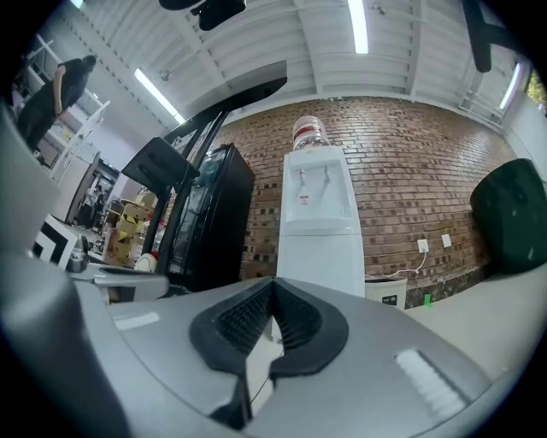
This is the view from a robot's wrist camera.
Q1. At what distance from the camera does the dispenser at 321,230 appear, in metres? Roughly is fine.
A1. 0.43 metres

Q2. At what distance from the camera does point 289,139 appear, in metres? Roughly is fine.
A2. 1.25 metres

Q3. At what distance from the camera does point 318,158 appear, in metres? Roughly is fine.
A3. 0.55 metres

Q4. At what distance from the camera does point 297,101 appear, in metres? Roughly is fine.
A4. 1.57 metres

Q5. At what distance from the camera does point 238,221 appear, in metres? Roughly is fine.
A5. 0.88 metres

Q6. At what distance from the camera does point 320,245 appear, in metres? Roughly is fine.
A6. 0.42 metres

